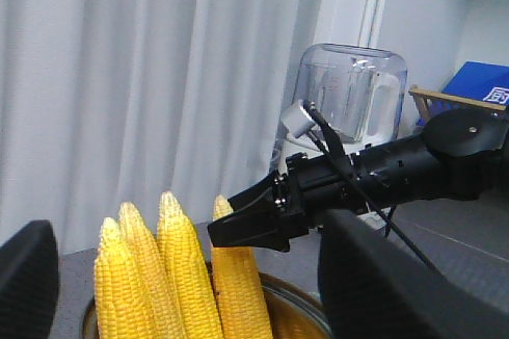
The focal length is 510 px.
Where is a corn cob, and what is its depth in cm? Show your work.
Location: (237, 285)
Edge pixels: (222, 321), (267, 312)
Apparent size = √((267 − 222)² + (321 − 312)²) = 46 px
Real size ≈ 4.4 cm
Depth = focal length × real size ÷ apparent size = 510 × 4.4 ÷ 46 = 48.8 cm
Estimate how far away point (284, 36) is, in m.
1.009
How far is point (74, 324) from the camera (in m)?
0.644
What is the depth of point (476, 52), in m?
1.548
